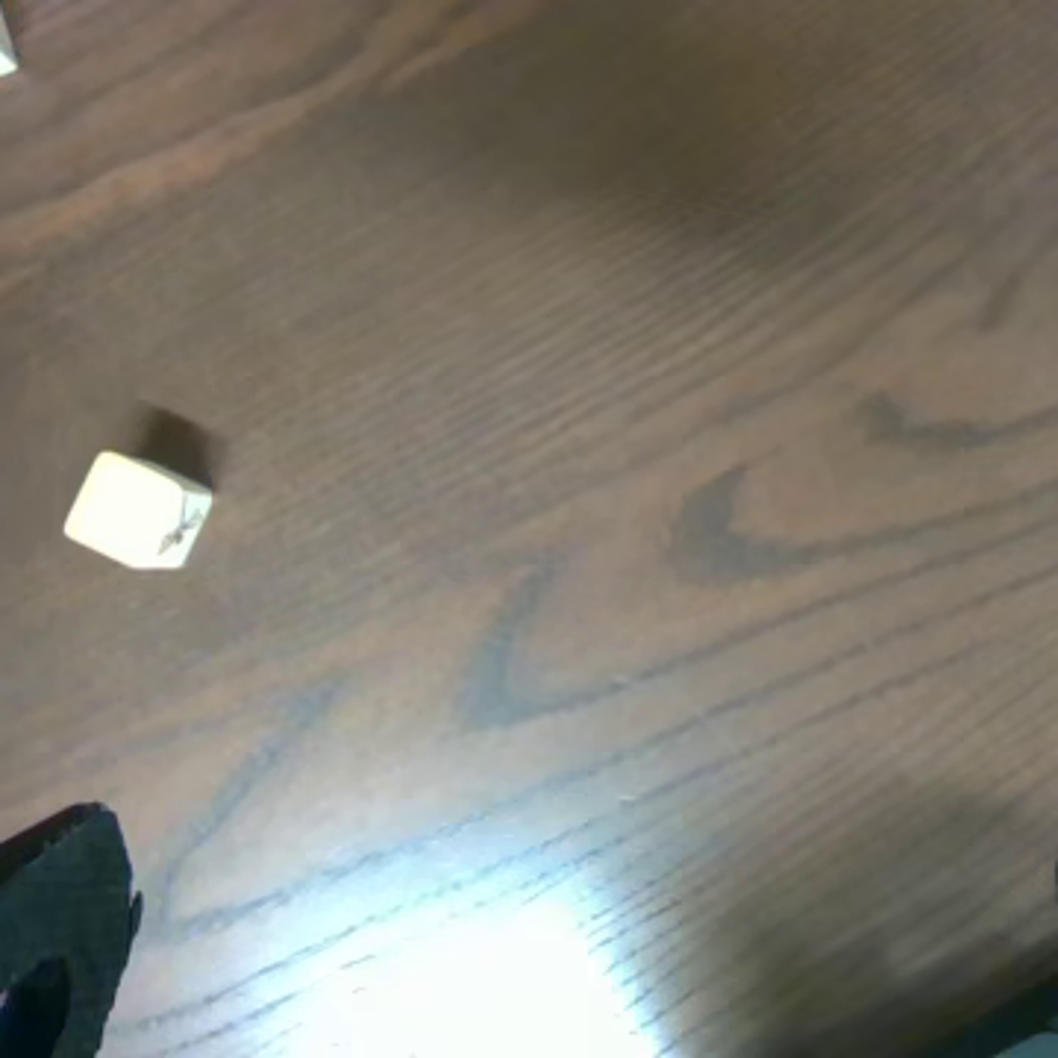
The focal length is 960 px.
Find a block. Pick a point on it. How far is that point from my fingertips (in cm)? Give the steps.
Where the fingertips would meet: pixel (577, 875), depth: about 9.5 cm
Block: pixel (139, 509), depth: about 30.6 cm
Ahead = object depth - fingertip depth = 30.6 - 9.5 = 21.1 cm
Right of the fingertips: about -14.1 cm
Down from the fingertips: about -4.0 cm
Distance = sqrt(ahead^2 + right^2 + down^2) = sqrt(21.1^2 + (-14.1)^2 + (-4.0)^2) = 25.7 cm
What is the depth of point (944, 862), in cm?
33.0
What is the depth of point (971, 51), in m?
0.342
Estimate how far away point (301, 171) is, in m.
0.342
